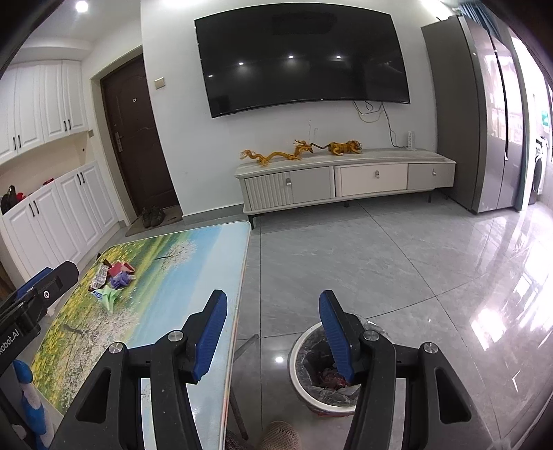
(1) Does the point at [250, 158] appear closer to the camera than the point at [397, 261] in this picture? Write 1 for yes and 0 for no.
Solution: 0
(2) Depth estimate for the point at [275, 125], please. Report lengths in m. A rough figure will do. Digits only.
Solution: 1.4
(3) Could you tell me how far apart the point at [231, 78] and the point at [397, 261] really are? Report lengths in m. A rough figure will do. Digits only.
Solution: 1.5
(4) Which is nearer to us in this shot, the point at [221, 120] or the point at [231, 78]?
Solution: point at [231, 78]
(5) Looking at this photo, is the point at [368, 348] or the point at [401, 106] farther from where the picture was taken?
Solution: point at [401, 106]
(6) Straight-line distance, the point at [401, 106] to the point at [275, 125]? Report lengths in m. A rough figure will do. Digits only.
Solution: 1.1
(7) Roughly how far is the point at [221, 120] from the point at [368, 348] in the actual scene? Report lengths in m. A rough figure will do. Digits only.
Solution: 1.6
